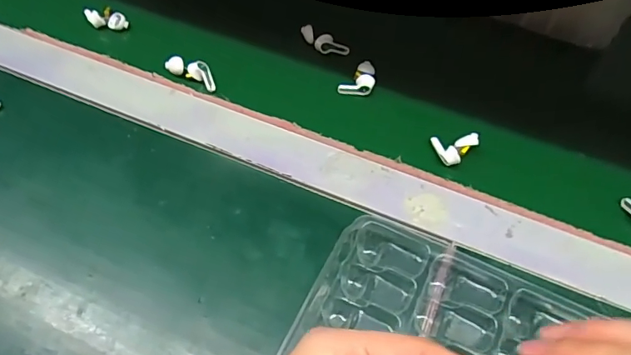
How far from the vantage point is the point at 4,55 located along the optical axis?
0.412 m

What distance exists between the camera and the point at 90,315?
0.293 meters

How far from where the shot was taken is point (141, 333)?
289 millimetres

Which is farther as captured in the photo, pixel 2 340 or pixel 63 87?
pixel 63 87

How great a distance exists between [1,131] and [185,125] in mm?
147

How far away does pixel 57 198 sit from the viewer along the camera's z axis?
0.334 meters

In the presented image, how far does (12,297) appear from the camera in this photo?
0.296m

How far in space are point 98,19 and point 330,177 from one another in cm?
27.8

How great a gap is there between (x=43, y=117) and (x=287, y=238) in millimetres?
229

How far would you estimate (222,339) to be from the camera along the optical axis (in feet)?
0.941

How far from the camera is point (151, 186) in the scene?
1.135 feet

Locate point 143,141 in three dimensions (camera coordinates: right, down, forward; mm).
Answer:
(-134, -28, 367)

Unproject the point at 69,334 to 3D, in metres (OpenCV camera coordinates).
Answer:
(-0.149, 0.095, 0.285)

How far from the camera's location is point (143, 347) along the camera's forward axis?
0.284m

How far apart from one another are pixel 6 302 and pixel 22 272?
0.020 metres

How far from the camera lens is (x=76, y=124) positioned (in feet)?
1.233

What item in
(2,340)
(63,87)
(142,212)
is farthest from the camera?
(63,87)

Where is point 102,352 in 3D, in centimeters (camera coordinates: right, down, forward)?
(-12.7, 10.5, 28.2)

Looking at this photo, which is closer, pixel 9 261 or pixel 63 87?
pixel 9 261

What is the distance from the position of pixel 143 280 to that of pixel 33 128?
17.0 centimetres

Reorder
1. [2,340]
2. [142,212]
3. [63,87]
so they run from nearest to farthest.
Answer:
1. [2,340]
2. [142,212]
3. [63,87]

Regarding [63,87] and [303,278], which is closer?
[303,278]
